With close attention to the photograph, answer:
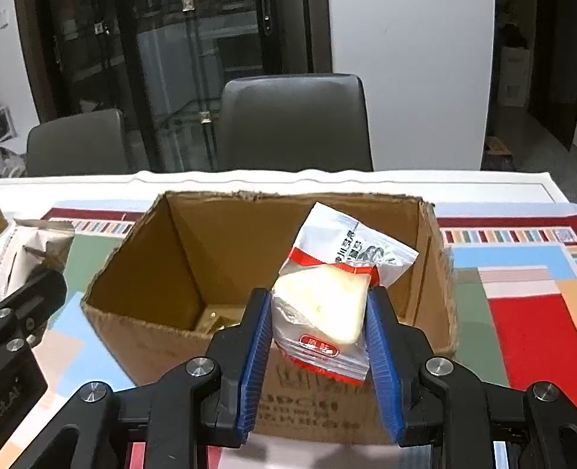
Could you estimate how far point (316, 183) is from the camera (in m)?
0.61

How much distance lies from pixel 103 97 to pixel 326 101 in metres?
1.37

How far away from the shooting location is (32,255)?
137 millimetres

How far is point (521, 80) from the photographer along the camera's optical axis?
265.7 centimetres

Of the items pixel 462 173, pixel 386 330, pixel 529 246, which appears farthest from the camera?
pixel 462 173

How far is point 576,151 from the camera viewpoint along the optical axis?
200.0 centimetres

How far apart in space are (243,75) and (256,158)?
694mm

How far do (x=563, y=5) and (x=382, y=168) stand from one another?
231.6cm

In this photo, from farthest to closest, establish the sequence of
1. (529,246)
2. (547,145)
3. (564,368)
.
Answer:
(547,145) > (529,246) > (564,368)

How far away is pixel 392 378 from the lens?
79 mm

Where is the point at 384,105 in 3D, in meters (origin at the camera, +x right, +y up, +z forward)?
(0.347, 0.466, 1.244)

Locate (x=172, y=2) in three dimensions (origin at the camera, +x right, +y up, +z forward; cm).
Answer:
(-50.3, 93.9, 123.8)

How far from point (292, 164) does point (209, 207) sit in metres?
0.59

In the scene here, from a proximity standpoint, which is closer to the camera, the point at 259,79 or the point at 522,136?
the point at 259,79

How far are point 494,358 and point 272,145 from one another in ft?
2.34

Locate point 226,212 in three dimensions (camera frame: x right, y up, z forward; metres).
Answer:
(-0.054, 0.019, 0.315)

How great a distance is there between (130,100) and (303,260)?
178.2 centimetres

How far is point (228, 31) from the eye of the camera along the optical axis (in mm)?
1287

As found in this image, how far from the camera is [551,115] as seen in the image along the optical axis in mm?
2353

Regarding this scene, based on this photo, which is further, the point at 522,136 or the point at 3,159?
the point at 522,136

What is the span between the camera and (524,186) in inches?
20.99

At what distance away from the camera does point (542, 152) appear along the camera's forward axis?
2102mm

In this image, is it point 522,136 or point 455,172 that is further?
point 522,136
